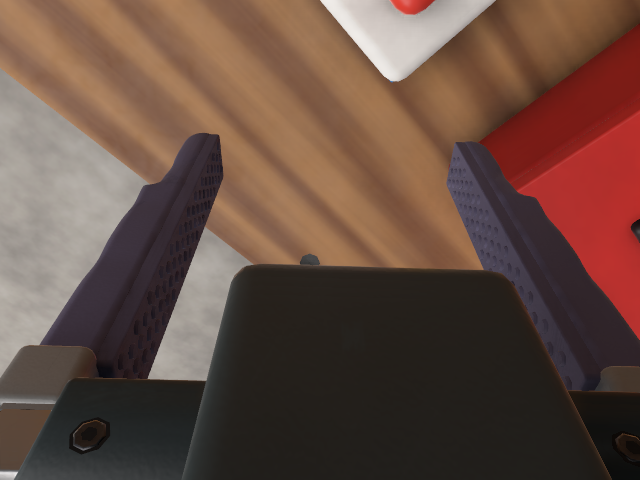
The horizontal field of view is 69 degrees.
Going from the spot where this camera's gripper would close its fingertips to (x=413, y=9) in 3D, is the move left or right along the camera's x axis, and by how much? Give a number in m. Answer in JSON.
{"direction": "right", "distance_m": 0.052}

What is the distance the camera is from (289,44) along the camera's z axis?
1.256 ft

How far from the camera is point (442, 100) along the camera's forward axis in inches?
16.09

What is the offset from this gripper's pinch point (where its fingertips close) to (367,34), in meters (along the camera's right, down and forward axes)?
(0.027, -0.113, 0.156)

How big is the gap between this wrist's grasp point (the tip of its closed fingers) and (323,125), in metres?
0.268

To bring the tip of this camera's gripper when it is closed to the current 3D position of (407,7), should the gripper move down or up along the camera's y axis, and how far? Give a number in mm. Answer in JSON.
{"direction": "up", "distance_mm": 115}

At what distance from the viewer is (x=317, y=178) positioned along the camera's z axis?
0.454m

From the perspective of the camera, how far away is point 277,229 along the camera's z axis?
490 mm

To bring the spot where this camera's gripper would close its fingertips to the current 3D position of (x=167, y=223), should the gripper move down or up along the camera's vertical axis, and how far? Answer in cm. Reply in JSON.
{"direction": "down", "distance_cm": 2.5}

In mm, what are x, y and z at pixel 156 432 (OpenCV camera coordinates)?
(-20, 24, 58)

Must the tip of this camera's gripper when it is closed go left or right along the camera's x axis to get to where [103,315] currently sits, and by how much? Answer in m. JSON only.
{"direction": "left", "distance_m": 0.046}

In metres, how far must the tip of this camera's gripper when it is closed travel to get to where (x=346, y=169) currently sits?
0.286

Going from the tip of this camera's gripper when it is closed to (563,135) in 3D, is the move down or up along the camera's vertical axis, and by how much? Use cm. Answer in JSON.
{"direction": "up", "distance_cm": 4.9}

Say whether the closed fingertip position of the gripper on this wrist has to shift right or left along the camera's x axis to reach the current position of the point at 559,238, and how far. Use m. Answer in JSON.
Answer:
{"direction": "right", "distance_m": 0.052}

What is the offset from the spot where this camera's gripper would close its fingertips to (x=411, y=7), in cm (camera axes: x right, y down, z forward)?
(5.1, -11.5, 12.2)

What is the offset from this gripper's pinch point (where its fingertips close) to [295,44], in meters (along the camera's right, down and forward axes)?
(-0.026, -0.132, 0.217)

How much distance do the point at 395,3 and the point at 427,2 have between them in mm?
19

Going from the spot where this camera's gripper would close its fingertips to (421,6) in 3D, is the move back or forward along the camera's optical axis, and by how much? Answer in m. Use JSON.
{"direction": "forward", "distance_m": 0.122}
